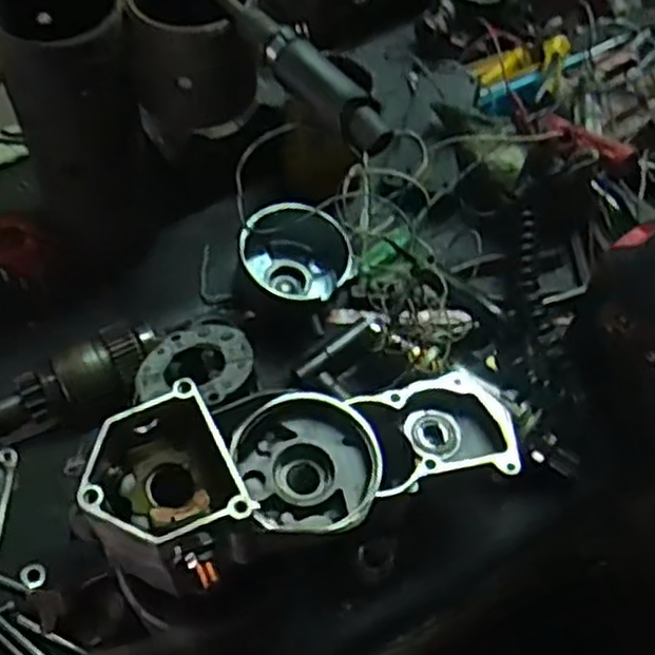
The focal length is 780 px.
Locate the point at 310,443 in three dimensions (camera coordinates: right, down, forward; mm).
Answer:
(-11, 72, 481)

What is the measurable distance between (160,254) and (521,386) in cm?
32.4

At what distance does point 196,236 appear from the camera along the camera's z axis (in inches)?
27.53

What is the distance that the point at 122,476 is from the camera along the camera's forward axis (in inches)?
15.40

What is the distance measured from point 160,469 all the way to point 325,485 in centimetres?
11.6

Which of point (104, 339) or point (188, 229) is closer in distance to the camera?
point (104, 339)

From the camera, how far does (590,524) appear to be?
3.452 ft

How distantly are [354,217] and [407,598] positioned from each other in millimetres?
345

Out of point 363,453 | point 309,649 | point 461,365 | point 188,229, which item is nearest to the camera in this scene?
point 363,453

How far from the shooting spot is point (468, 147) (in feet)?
2.345

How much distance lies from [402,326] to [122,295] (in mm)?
238

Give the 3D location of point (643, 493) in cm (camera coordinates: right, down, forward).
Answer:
(40.6, 21.4, 102.7)

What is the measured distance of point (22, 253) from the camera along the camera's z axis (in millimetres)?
613

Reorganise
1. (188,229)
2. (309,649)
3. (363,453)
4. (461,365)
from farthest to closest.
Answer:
(188,229)
(461,365)
(309,649)
(363,453)

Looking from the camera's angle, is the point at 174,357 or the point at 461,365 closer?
the point at 174,357

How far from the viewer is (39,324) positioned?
647 millimetres

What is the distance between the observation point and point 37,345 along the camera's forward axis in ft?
2.113

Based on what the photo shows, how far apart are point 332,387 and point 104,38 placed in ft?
1.010

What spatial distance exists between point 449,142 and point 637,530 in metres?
0.605

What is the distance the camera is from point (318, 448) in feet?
1.576

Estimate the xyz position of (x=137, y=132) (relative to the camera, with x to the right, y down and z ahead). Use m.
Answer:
(-0.153, -0.157, 0.628)

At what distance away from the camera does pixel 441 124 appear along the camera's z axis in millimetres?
739
